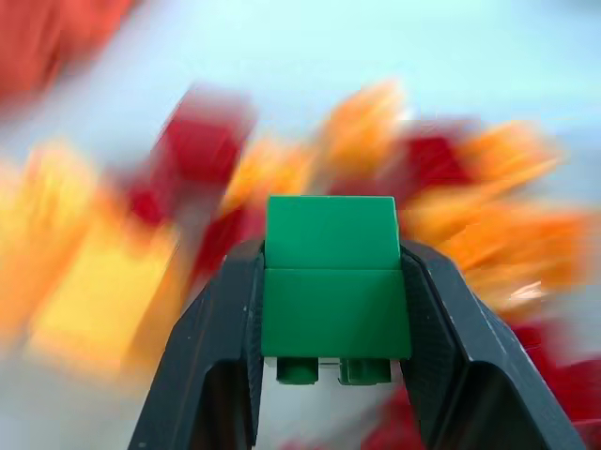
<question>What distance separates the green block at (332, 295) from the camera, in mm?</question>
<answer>The distance from the camera to the green block at (332, 295) is 80mm.</answer>
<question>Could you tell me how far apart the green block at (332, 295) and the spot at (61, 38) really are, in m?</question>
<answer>Measured in 3D, the distance from the green block at (332, 295) to the spot at (61, 38) is 0.210m.</answer>
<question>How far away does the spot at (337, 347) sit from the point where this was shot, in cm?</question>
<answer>The z-distance from the camera to the spot at (337, 347) is 7.6cm.</answer>
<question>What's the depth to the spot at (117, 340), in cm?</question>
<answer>The spot at (117, 340) has a depth from the camera of 11.0cm.</answer>
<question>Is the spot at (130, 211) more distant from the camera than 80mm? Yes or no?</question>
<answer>yes</answer>
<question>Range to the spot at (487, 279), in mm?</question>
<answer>From the lens, the spot at (487, 279) is about 133mm away.</answer>
